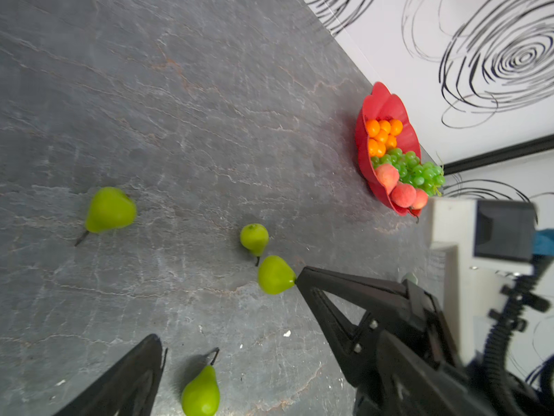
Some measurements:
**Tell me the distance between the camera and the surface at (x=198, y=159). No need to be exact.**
about 24 centimetres

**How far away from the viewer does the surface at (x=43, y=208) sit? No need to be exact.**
about 16 centimetres

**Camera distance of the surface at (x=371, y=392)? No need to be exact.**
about 15 centimetres

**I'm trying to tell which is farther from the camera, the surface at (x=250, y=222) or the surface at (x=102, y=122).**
the surface at (x=250, y=222)

